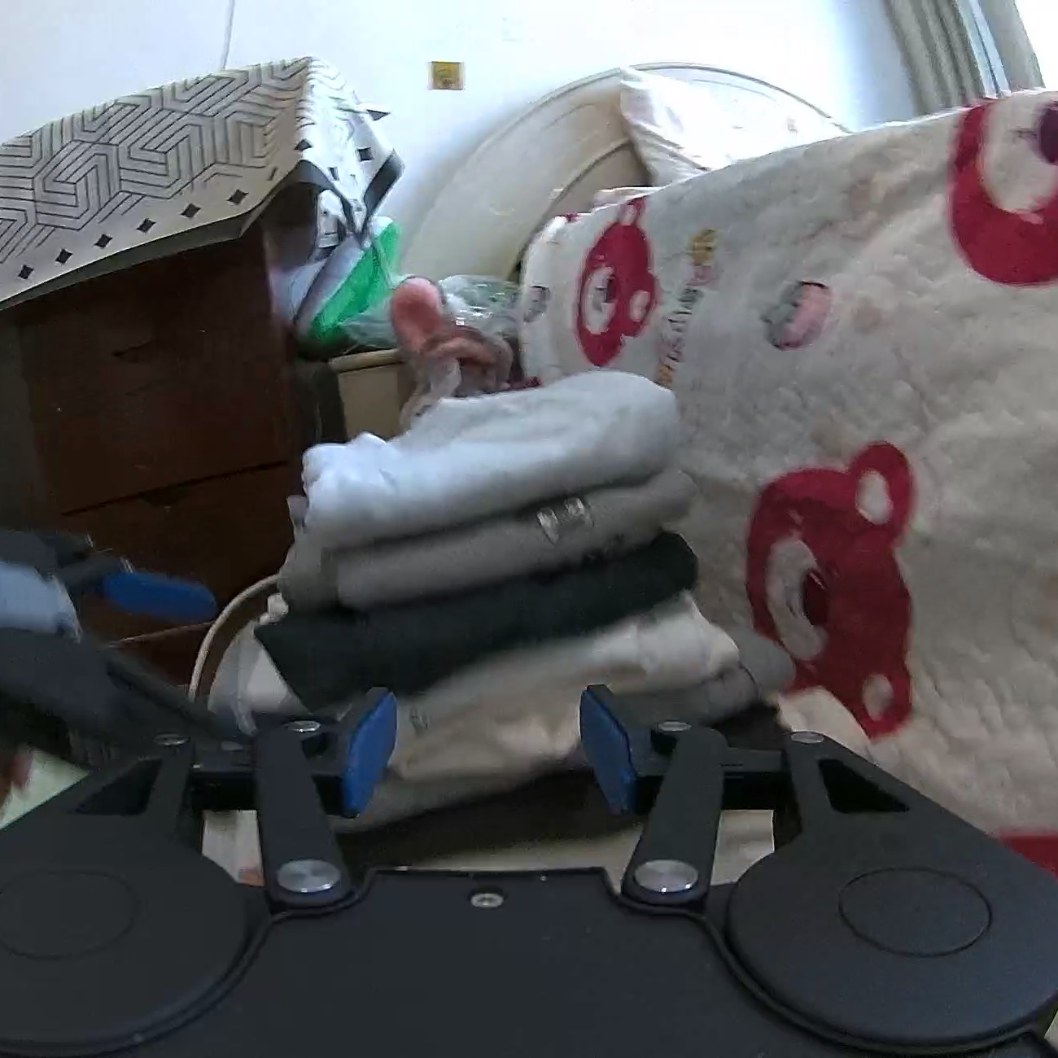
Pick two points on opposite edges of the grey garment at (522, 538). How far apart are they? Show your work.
Physical size ≈ 26.5 cm
Endpoints: (278, 582), (687, 509)
Apparent size = sqrt((687 - 278)^2 + (582 - 509)^2) = 415 px
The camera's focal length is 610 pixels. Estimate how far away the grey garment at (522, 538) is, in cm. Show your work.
Depth = focal length * physical size / apparent size = 610 * 26.5 / 415 = 39.0 cm
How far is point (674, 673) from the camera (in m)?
0.387
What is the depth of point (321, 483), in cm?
34.9
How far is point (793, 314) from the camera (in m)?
0.428
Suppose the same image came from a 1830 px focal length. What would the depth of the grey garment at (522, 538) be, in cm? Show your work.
Depth = focal length * physical size / apparent size = 1830 * 26.5 / 415 = 116.9 cm
